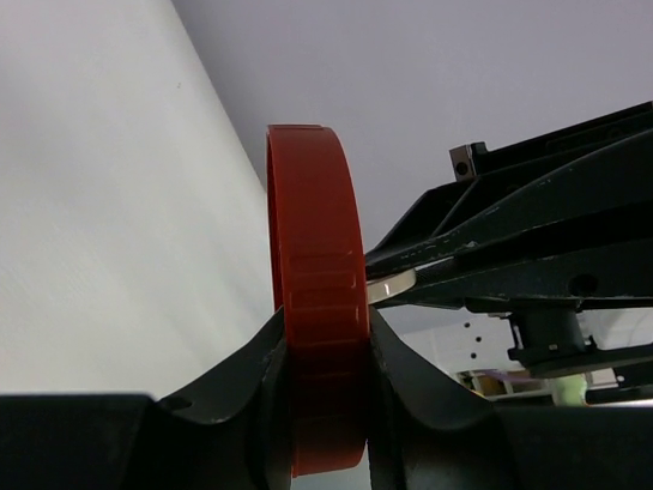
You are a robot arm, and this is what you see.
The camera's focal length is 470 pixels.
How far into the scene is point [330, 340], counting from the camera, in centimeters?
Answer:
11.0
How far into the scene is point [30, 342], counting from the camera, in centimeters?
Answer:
36.6
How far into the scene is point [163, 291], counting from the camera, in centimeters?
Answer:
51.6
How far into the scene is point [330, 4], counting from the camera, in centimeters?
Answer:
68.4
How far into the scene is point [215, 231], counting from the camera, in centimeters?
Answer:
63.4
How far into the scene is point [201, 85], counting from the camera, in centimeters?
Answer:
69.7
